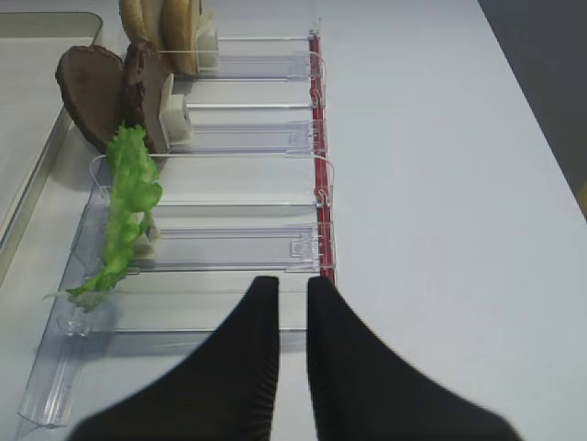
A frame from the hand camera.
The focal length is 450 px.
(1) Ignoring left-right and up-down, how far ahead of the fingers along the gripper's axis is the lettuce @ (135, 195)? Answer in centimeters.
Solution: 12.9 cm
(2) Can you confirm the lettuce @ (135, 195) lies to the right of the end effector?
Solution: no
